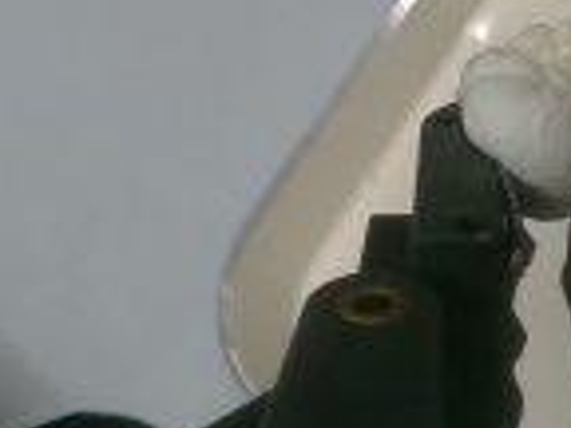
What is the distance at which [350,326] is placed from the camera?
0.07 metres

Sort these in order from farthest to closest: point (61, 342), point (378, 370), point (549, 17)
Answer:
point (61, 342), point (549, 17), point (378, 370)

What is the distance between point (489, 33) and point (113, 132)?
0.382 feet

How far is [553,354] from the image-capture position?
16.7 centimetres

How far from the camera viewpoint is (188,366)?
8.48 inches

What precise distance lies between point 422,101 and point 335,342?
145 mm

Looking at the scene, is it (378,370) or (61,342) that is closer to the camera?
(378,370)

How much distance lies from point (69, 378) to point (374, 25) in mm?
118

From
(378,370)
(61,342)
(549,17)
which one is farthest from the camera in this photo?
(61,342)

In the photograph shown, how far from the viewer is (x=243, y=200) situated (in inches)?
8.94

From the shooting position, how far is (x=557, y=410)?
16.2 centimetres

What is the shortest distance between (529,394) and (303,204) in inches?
2.59

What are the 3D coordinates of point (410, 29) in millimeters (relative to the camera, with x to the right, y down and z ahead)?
(30, -44, 200)

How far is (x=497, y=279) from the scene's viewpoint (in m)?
0.08

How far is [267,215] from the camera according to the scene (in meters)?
0.20

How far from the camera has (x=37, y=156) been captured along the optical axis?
0.28m

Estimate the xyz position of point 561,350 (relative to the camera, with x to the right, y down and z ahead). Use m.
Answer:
(0.054, 0.027, 0.166)

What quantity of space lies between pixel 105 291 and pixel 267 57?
0.07 m

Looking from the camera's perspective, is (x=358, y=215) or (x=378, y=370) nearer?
(x=378, y=370)

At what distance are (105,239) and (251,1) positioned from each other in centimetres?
7.9

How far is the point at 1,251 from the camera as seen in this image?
0.27 meters

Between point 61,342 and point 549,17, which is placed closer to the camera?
point 549,17

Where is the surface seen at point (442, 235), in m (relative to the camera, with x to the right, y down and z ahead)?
(0.014, 0.002, 0.078)
